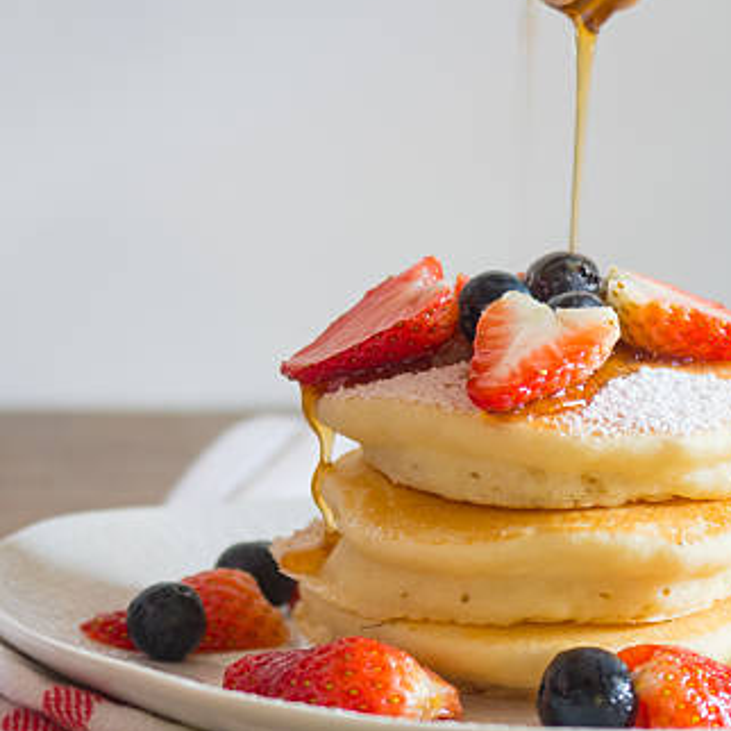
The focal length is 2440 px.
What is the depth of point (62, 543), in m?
0.473
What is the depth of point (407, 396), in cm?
41.8
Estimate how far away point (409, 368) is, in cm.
43.4
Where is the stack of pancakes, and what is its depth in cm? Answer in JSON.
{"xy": [548, 518], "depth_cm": 41.2}
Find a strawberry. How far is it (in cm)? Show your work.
Pixel: (348, 679)
Opposite edges: (225, 668), (457, 693)
Size in the image = sqrt((457 - 225)**2 + (693 - 668)**2) = 233 px
True size ~ 3.7 cm
Depth = focal length * true size / size in the image = 2440 * 3.7 / 233 = 38.7 cm
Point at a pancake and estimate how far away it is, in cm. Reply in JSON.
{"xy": [530, 552], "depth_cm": 40.7}
